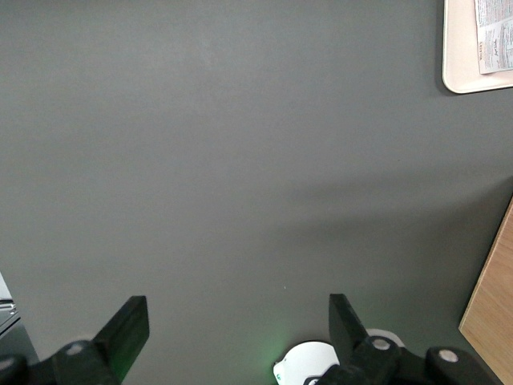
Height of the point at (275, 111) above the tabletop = 0.0 centimeters
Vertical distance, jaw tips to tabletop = 44.9 centimeters
